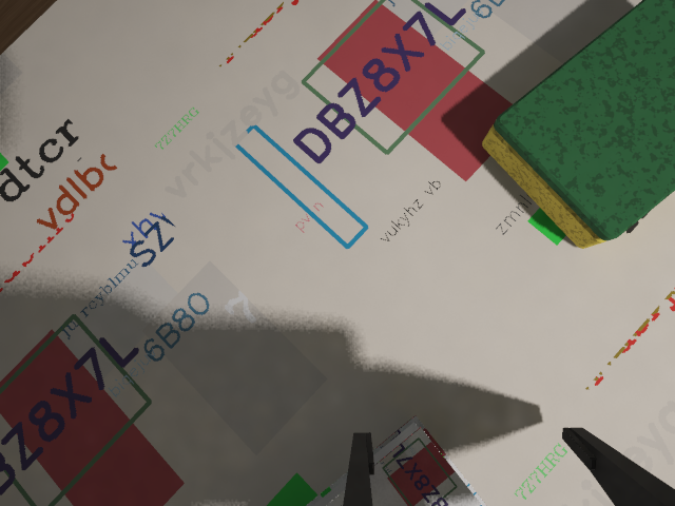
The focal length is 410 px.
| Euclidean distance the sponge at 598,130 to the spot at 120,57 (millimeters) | 221 |
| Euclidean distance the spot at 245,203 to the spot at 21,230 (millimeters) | 111 |
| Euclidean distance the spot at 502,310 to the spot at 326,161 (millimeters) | 101 |
